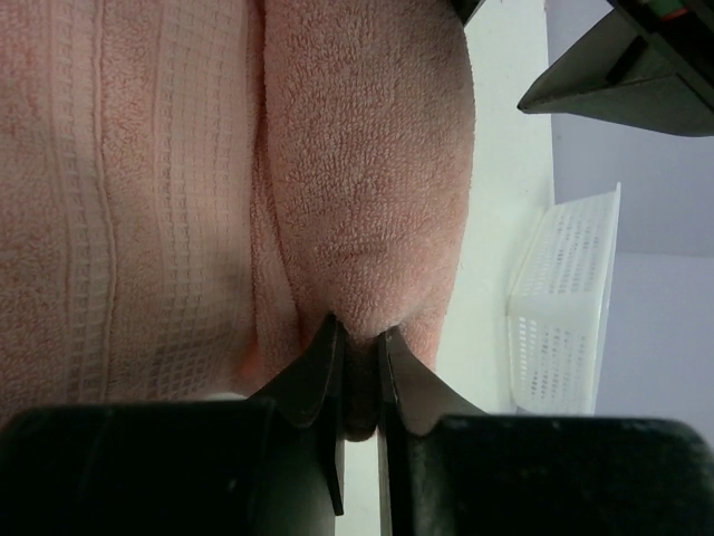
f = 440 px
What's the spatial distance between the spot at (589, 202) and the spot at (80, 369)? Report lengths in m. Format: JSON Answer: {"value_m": 0.705}
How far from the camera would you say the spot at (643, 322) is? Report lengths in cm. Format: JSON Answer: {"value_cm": 76.8}
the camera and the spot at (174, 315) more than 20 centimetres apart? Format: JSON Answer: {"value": false}
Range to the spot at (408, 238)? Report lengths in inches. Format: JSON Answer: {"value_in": 5.2}
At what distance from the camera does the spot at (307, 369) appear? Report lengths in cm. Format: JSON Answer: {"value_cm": 9.9}
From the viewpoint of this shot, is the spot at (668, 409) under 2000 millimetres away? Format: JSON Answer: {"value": true}
